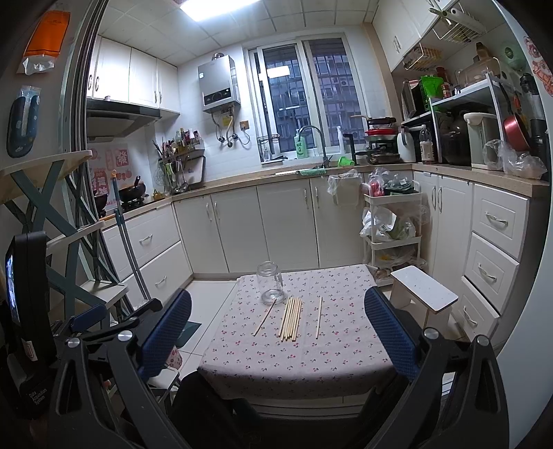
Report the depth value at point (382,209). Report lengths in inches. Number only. 43.8
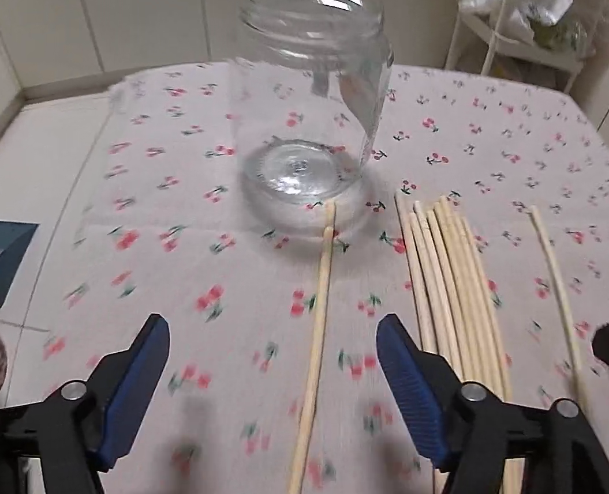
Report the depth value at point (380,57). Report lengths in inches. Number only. 6.1
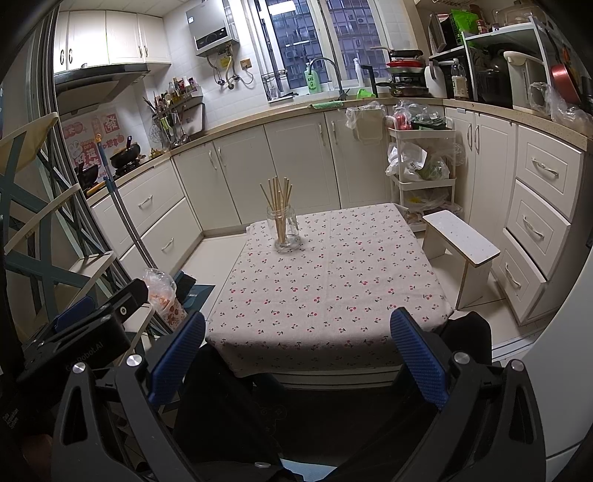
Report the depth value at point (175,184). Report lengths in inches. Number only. 61.9
